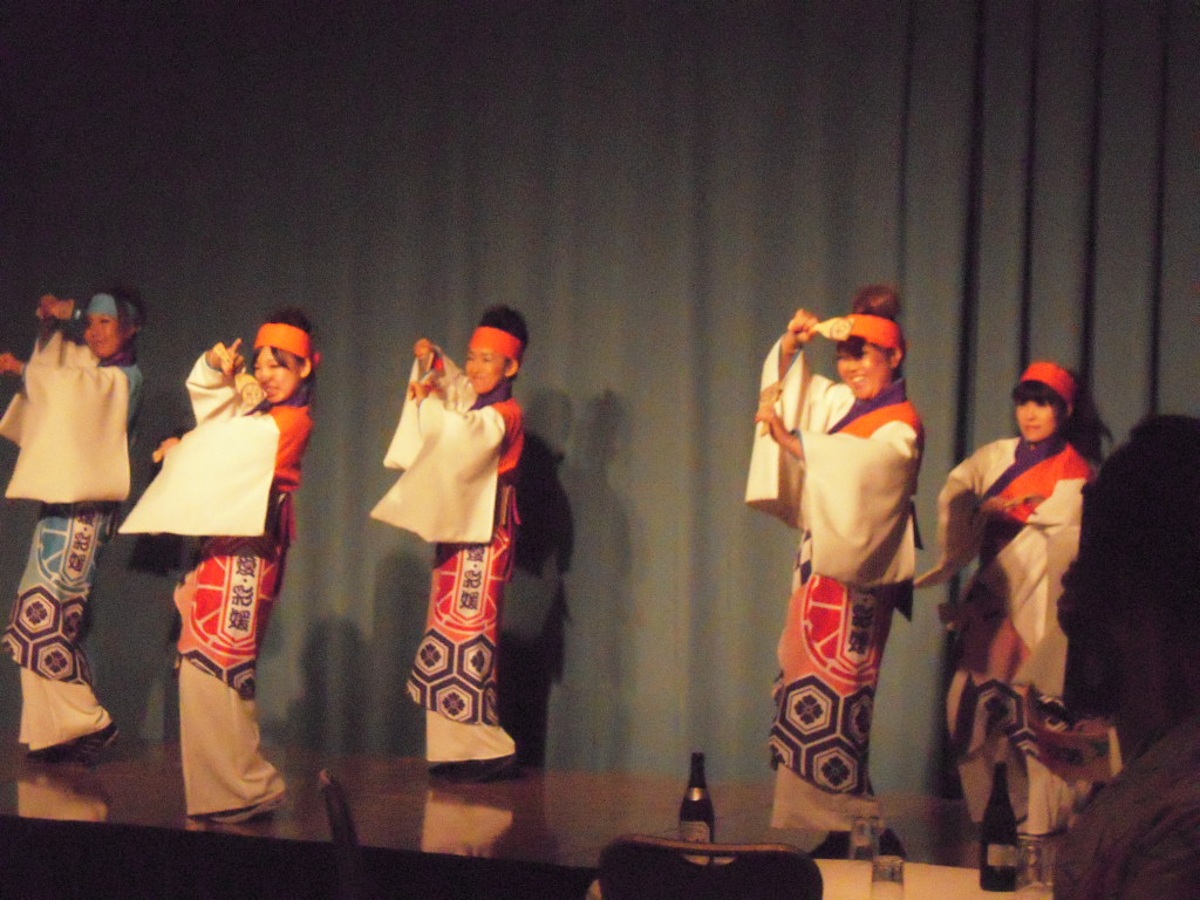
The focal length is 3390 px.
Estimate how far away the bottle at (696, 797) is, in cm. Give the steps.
Opposite edges: (696, 751), (696, 842)
Physical size: about 20.0 cm
Size in pixels = 842 - 751 = 91 px
Depth = focal length * physical size / size in pixels = 3390 * 20.0 / 91 = 745.1 cm
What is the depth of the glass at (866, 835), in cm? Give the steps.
Opposite edges: (866, 815), (866, 860)
Physical size: about 10.0 cm
Size in pixels = 860 - 815 = 45 px
Depth = focal length * physical size / size in pixels = 3390 * 10.0 / 45 = 753.3 cm
